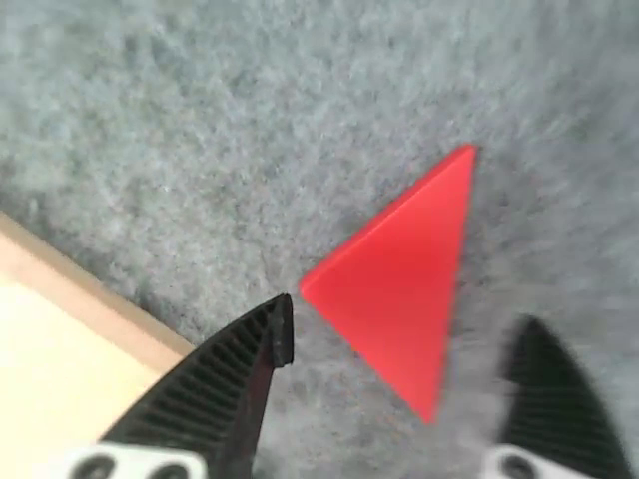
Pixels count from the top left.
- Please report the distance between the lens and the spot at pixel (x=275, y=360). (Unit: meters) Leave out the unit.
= 0.117
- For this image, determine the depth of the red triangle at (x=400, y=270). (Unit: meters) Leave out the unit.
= 0.154
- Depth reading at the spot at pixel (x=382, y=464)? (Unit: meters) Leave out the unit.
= 0.180
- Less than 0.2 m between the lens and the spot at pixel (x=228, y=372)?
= Yes
